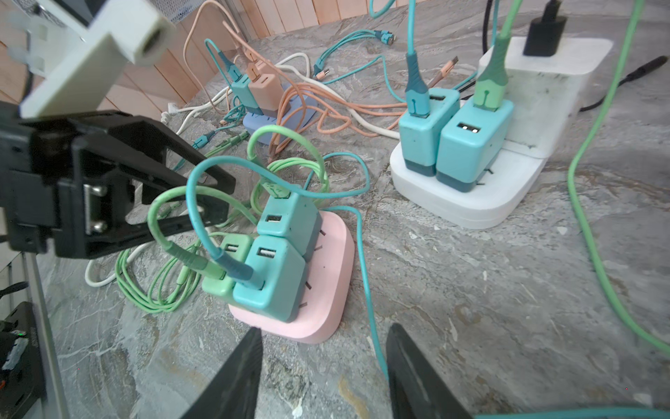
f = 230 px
Operator: fingers to the teal plug at (275,261) how far
Answer in cm. Leave out the unit.
Robot: 5.5
Operator: I need the approach-axis distance from the fingertips to the teal charger at (419,130). Answer in cm. Leave out the unit.
Robot: 9.6
Operator: From the wrist camera, does the teal charger at (419,130) show up left or right of the gripper?
Robot: right
